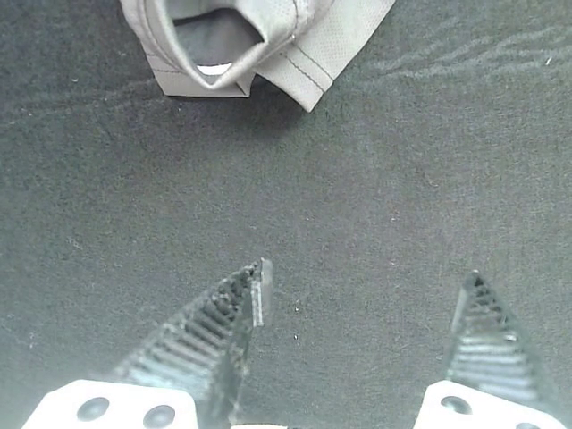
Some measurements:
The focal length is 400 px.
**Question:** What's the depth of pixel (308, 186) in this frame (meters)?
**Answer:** Close to 0.212 meters.

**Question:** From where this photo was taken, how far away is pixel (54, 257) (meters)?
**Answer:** 0.228 meters, roughly.

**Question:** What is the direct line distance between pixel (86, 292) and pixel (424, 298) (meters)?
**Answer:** I'd say 0.191 meters.

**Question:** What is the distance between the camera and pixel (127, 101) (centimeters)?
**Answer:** 20.2 centimeters.

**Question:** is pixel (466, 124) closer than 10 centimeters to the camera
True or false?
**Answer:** false

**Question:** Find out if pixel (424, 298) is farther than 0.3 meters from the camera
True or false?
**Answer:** false

